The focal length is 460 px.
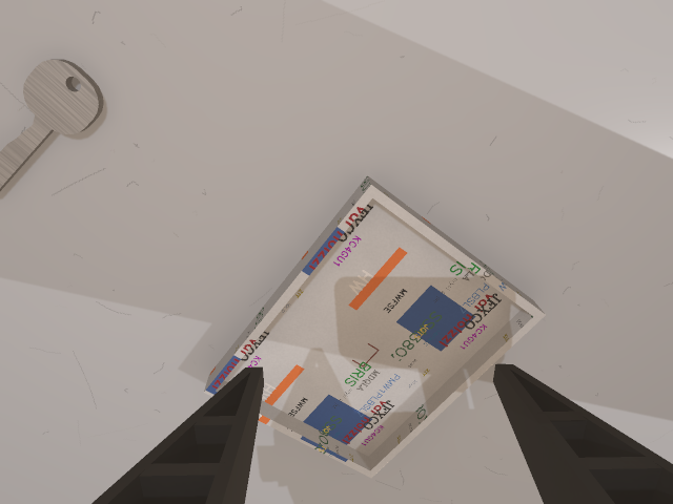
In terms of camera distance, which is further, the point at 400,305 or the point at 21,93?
the point at 400,305

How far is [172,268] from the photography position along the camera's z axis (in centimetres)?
15.6

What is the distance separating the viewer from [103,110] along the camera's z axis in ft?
0.441

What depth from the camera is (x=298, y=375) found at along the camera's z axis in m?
0.174

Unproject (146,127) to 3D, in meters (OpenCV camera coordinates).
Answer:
(-0.056, -0.037, 0.137)

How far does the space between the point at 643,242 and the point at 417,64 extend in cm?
10.1

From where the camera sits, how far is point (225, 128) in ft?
0.454

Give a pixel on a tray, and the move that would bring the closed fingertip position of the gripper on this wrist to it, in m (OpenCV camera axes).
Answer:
(375, 332), offset (0.005, 0.003, 0.067)

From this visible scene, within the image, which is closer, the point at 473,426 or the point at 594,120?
the point at 594,120

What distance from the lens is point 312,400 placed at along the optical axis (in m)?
0.179

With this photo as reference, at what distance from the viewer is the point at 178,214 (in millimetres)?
149

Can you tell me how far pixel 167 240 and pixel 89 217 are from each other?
0.025 metres

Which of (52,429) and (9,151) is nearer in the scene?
(9,151)

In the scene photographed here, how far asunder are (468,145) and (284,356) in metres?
0.097

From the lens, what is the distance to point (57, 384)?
0.174 metres

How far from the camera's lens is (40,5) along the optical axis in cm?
12.3

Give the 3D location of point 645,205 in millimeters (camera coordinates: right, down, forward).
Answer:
(104, -16, 155)

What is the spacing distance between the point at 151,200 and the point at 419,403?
12.4cm

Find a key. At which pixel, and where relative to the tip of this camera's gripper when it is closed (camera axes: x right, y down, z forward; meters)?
(52, 110), offset (-0.090, -0.067, 0.030)
